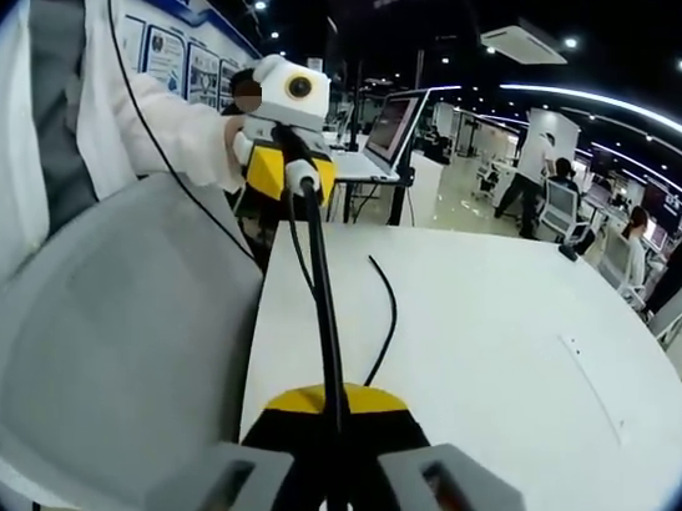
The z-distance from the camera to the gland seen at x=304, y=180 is 5.8 in.
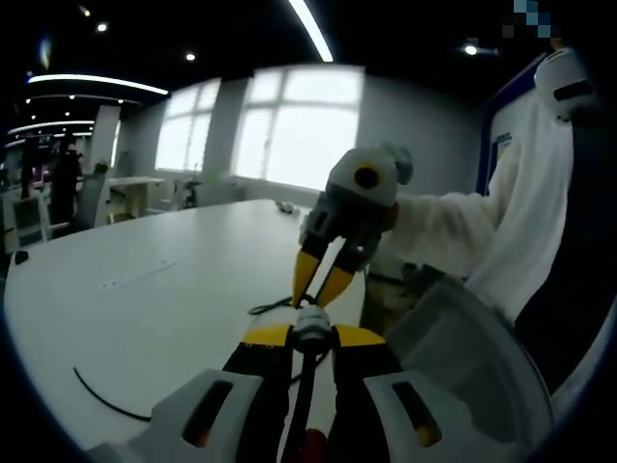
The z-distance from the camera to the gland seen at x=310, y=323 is 3.8 in.
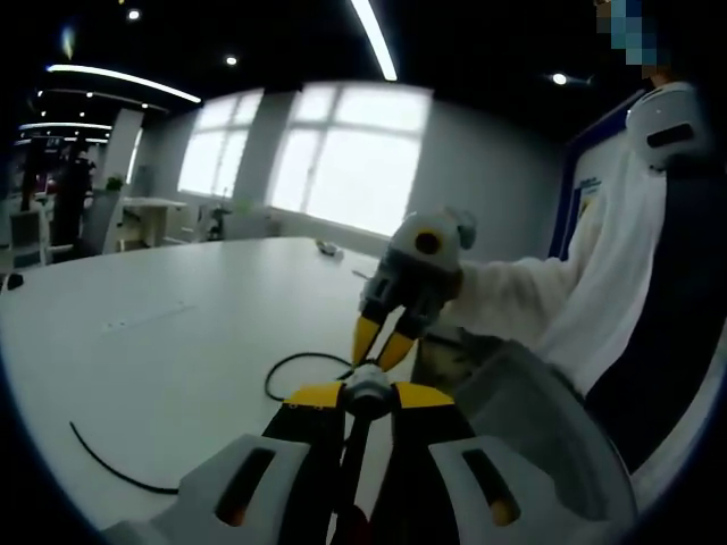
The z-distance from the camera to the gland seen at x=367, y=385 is 3.8 in.
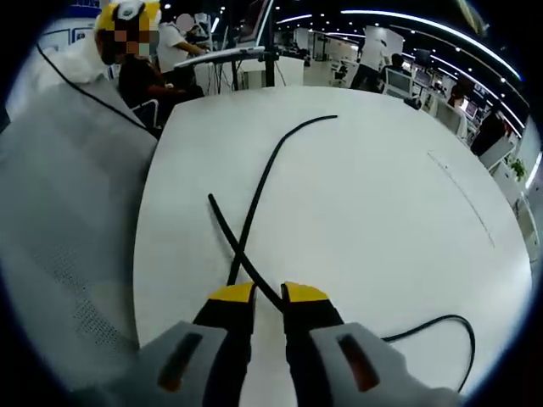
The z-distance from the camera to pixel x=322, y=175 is 8.4 in.
